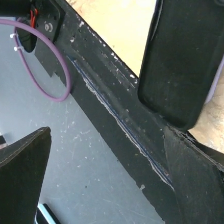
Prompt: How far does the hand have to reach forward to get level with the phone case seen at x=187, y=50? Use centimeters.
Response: 9.1 centimeters

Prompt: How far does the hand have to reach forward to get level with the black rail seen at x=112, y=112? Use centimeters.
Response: 11.6 centimeters

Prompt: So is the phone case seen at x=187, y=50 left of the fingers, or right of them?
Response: right

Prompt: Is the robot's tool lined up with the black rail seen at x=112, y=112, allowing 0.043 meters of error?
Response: no

